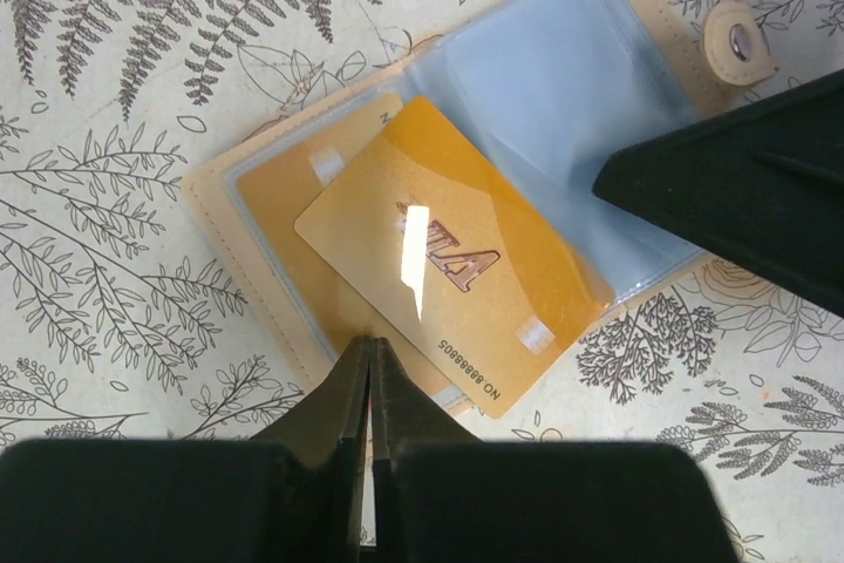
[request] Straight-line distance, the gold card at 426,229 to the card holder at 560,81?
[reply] 64 mm.
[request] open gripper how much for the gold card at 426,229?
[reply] 55 mm.
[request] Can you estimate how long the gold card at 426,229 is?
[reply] 86 mm.
